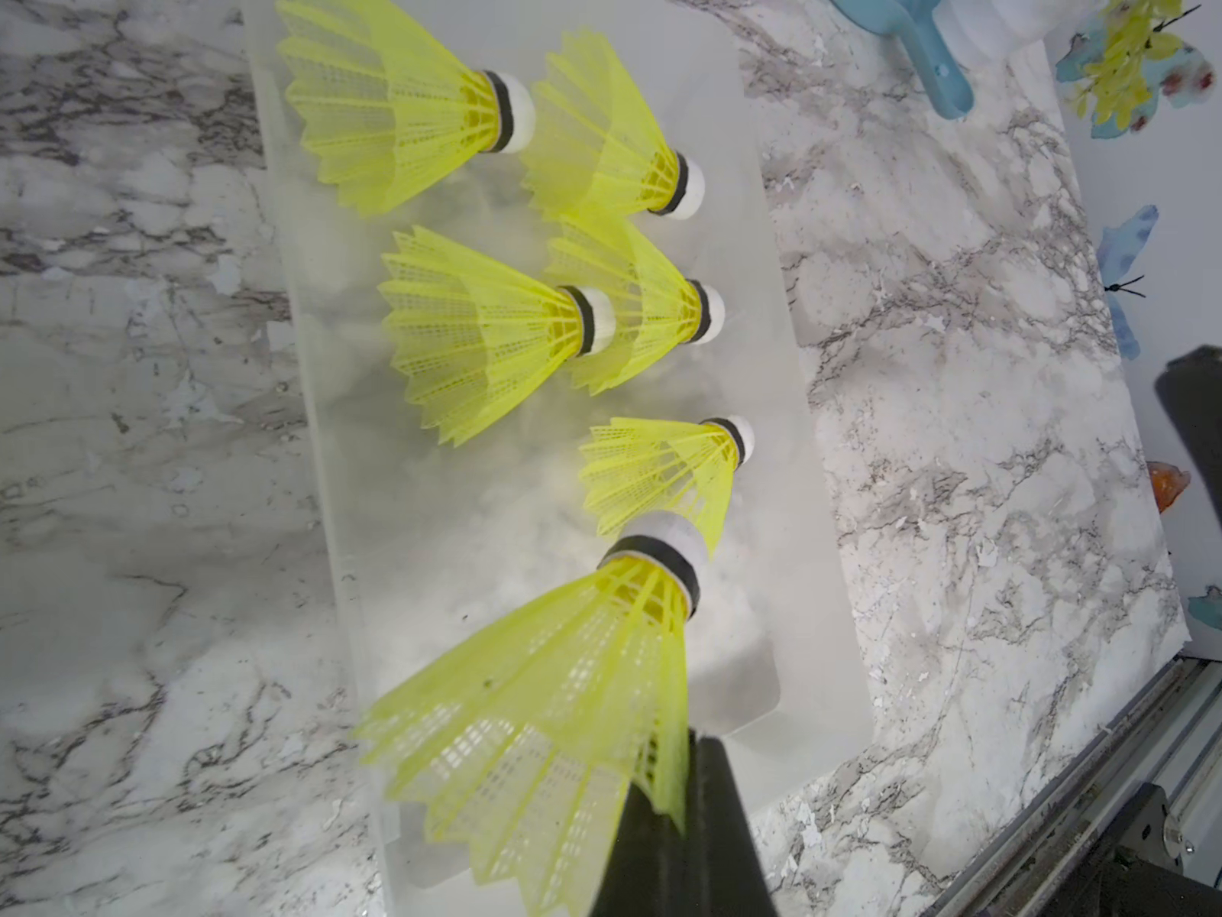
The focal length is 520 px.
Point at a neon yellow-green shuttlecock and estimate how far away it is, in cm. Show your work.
Pixel: (483, 329)
Edge pixels: (446, 441), (508, 266)
Span in the image = √((508 − 446)² + (441 − 266)²) = 186 px
Physical span ≈ 5.9 cm
Distance from the camera = focal length × physical span / span in the image = 520 × 5.9 / 186 = 16.5 cm
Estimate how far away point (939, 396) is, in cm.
35.0
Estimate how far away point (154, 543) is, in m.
0.151
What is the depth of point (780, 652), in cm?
25.0
